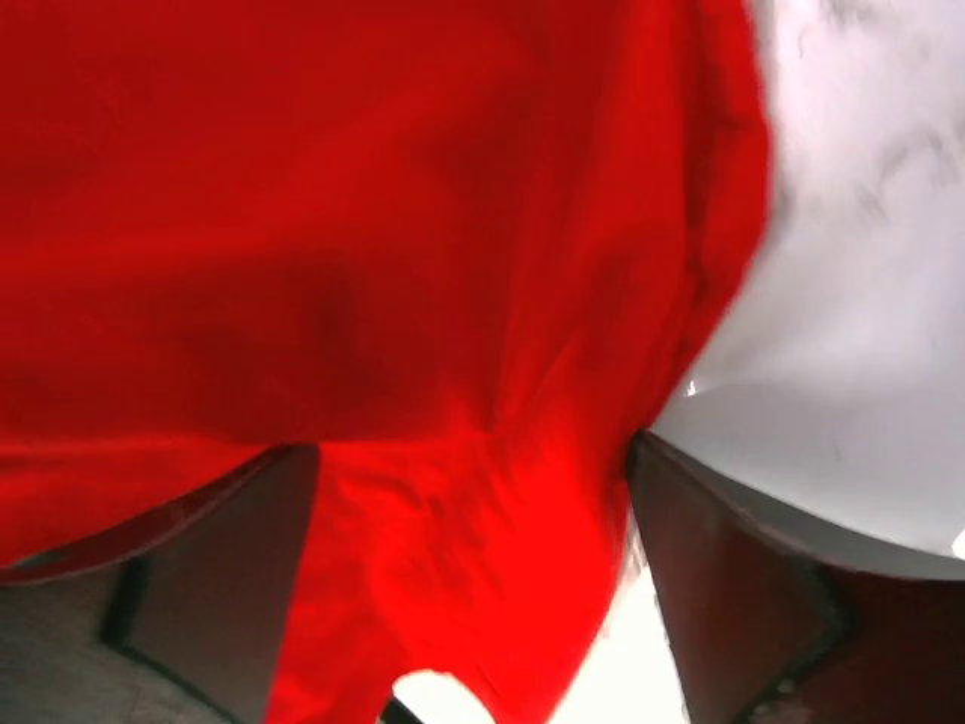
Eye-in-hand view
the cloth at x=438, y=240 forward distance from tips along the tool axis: 2.2 centimeters.
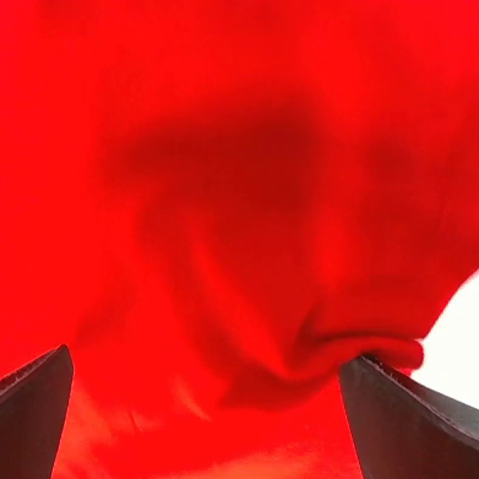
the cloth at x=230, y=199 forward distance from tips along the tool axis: 2.4 centimeters.
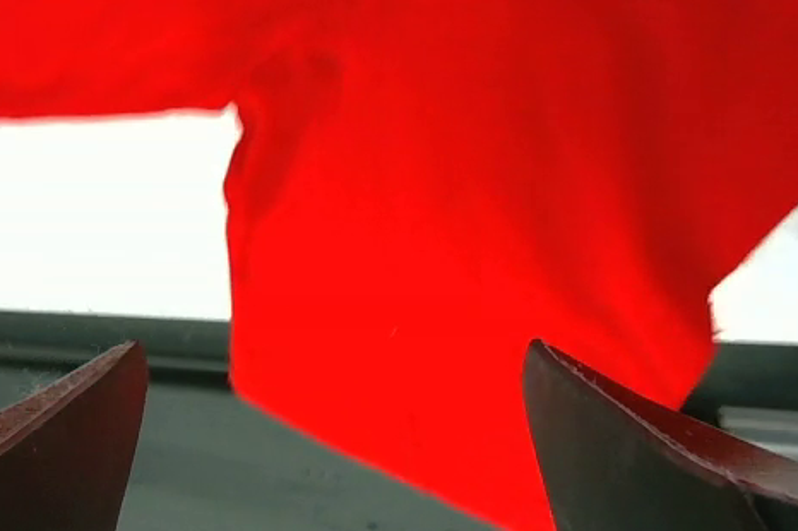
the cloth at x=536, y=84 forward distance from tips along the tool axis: 8.8 centimeters.
